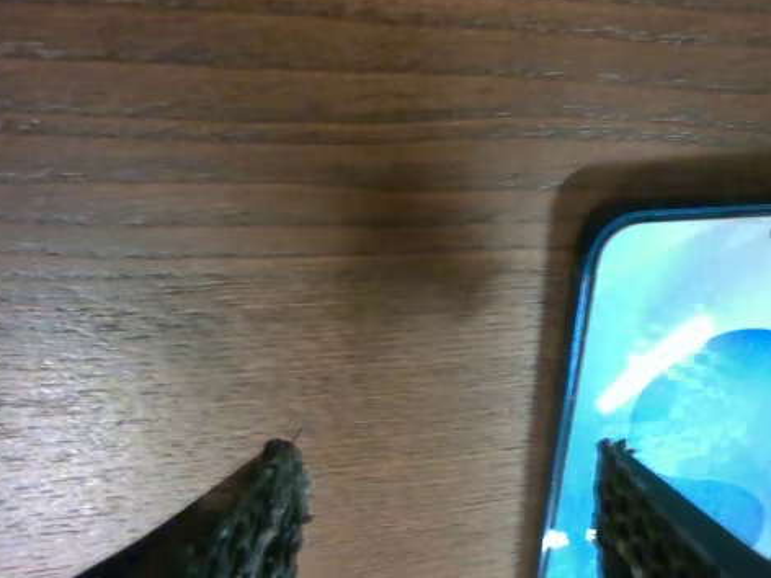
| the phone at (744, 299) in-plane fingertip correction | 6 centimeters right / 2 centimeters up |
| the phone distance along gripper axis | 3 centimeters |
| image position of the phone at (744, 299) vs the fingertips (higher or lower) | higher |
